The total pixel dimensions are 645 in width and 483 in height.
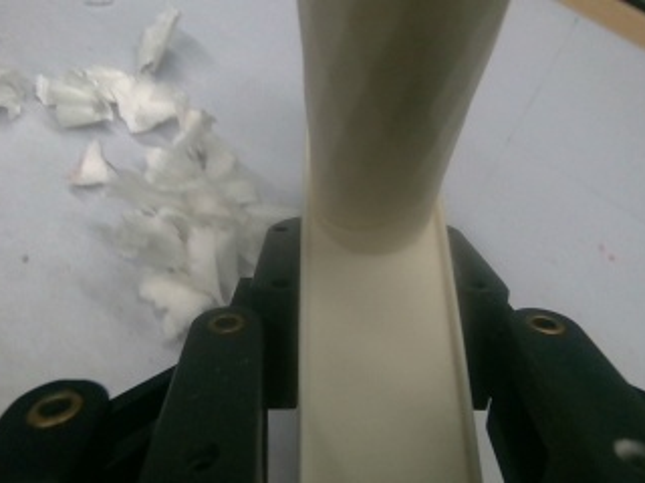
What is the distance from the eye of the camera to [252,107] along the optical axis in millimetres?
201

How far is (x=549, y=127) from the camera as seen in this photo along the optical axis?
0.771ft

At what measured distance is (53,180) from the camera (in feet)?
0.543

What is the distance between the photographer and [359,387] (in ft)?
0.234

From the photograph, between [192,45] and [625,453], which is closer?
[625,453]

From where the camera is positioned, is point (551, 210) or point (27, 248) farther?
point (551, 210)

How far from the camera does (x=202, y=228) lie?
0.167m

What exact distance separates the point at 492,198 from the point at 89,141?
0.579ft

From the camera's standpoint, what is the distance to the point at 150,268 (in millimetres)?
156

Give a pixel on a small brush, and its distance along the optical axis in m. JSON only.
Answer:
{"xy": [381, 333], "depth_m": 0.076}

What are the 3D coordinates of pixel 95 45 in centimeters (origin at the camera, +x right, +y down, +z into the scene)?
(-10.5, -9.1, 20.2)

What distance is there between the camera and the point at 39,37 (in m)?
0.198

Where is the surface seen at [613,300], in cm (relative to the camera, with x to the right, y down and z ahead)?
(12.6, 2.6, 18.8)

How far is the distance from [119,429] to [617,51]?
1.152ft

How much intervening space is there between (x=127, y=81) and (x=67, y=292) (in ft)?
0.331

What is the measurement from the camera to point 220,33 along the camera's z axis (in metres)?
0.222

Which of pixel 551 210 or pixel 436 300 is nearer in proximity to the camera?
pixel 436 300

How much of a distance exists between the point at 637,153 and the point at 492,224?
0.376 feet
